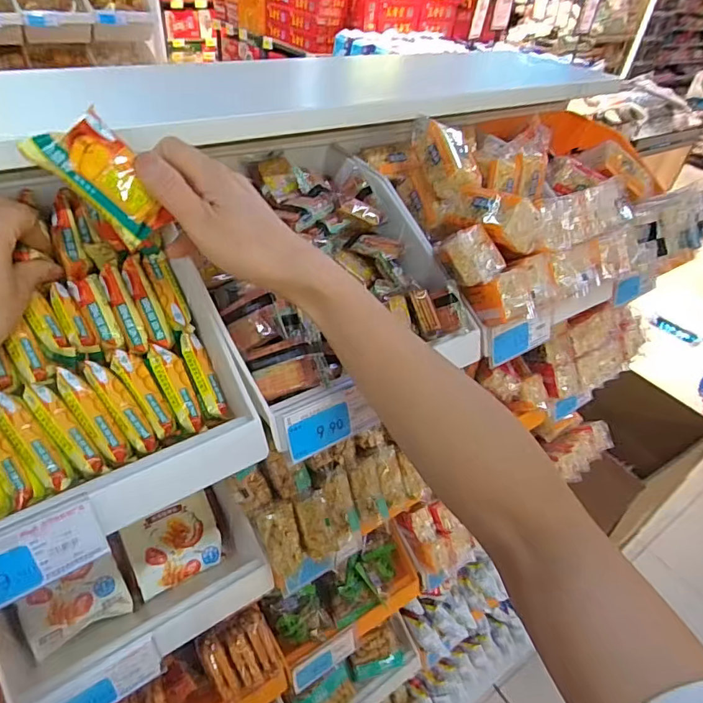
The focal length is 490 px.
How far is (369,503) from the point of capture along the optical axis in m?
0.49

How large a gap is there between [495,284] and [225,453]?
0.822 feet

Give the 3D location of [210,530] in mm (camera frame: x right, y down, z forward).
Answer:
(-149, 189, 501)

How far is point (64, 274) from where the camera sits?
0.37 m

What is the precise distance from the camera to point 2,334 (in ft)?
0.96

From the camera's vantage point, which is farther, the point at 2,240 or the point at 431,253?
the point at 431,253

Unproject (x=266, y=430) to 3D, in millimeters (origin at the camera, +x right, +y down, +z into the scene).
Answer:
(-59, 55, 330)

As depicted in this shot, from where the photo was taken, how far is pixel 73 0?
1654 millimetres

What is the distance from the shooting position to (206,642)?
522 millimetres

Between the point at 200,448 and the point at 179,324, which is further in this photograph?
the point at 179,324

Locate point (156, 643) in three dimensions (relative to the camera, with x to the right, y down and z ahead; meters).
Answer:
(-0.165, 0.247, 0.395)

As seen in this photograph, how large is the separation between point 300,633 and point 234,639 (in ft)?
0.28

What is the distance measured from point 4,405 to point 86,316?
3.18 inches

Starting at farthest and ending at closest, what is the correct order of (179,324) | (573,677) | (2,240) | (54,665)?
(54,665)
(179,324)
(2,240)
(573,677)

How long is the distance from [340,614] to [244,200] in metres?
0.54

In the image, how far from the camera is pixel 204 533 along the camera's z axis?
50.0cm

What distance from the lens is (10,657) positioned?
0.38m

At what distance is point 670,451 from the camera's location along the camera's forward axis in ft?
3.61

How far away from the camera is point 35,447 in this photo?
0.982 feet

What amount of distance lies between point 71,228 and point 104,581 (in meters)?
0.32

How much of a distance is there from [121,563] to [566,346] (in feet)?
1.87

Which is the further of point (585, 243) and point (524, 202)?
point (585, 243)

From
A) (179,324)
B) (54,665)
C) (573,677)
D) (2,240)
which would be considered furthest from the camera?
(54,665)
